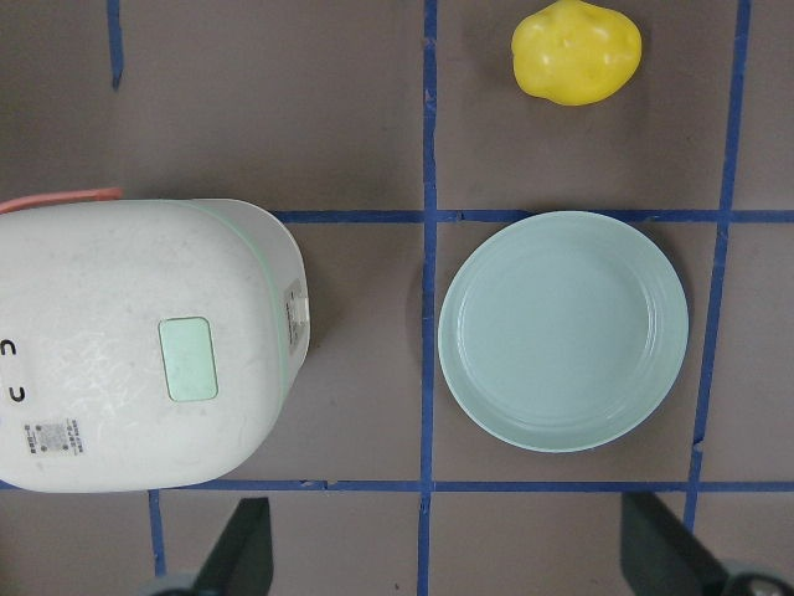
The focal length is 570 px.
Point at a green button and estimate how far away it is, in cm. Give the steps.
Position in the image: (186, 340)
Endpoints: (182, 318), (194, 399)
Span in the image = sqrt((194 - 182)^2 + (399 - 318)^2) = 82 px
Physical span: about 4.5 cm
Depth = focal length * physical span / span in the image = 570 * 4.5 / 82 = 31.3 cm
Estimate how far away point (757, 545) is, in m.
0.530
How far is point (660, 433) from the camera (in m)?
0.509
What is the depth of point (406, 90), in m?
0.454
